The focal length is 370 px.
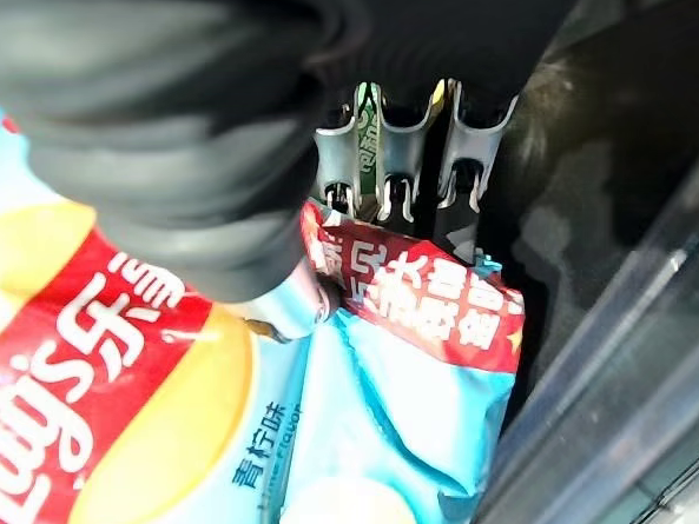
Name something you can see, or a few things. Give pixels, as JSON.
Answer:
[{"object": "light-blue chip bag", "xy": [368, 376]}]

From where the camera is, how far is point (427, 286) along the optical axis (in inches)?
4.35

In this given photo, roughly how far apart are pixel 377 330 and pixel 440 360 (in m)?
0.021

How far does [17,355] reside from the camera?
0.086 metres

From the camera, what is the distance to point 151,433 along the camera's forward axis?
9.3cm

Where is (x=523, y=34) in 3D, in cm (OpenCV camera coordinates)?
(3.0, -3.9, 6.9)

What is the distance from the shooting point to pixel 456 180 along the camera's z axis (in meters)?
0.117

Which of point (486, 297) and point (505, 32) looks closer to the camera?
point (505, 32)

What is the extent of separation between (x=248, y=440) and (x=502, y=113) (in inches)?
4.48

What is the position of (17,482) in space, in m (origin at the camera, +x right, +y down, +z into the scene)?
(-0.079, 0.052, 0.082)

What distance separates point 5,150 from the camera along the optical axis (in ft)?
0.349

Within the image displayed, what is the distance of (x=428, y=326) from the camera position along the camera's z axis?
10.9 centimetres

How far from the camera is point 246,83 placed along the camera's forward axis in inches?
1.86

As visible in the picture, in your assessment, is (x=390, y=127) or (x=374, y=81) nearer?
(x=374, y=81)

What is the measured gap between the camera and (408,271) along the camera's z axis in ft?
0.367

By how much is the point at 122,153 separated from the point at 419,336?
0.088 m

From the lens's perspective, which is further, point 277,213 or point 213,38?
point 277,213

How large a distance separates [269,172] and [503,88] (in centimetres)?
5.9
